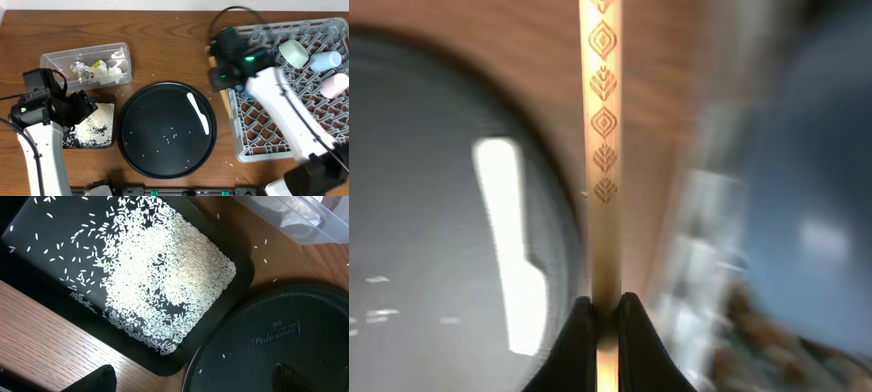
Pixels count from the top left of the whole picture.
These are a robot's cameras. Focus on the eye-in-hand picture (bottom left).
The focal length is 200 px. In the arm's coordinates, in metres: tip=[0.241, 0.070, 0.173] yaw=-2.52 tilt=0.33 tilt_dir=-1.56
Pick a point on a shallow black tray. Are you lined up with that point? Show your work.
Shallow black tray: pixel (36, 221)
Going straight down, the gripper lands at: (169, 304)
Gap right in the picture ≈ -0.152 m
Gap up in the picture ≈ 0.103 m
Picture right, in the arm's axes = (cos(yaw), sin(yaw)) = (cos(-2.52), sin(-2.52)) = (-0.813, -0.582)
Picture up, in the arm's axes = (-sin(yaw), cos(yaw)) = (0.582, -0.813)
Move = gap right × picture right + gap up × picture up = -0.152 × (-0.813, -0.582) + 0.103 × (0.582, -0.813) = (0.184, 0.005) m
Target = tip + move = (0.241, 0.070) + (0.184, 0.005) = (0.425, 0.075) m
Length of the move = √(0.184² + 0.005²) = 0.184 m
Lined up (within 0.02 m)? 0.184 ≥ 0.02, so no
